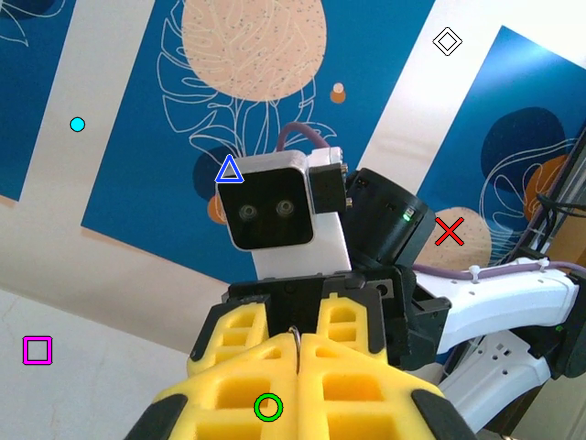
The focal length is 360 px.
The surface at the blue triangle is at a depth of 6.8 inches.
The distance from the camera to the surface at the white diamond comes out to 24.1 inches.
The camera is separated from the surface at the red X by 27.2 inches.
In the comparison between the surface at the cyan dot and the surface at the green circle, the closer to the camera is the surface at the green circle.
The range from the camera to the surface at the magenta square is 20.3 inches.
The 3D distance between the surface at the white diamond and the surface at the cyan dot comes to 25.6 inches.
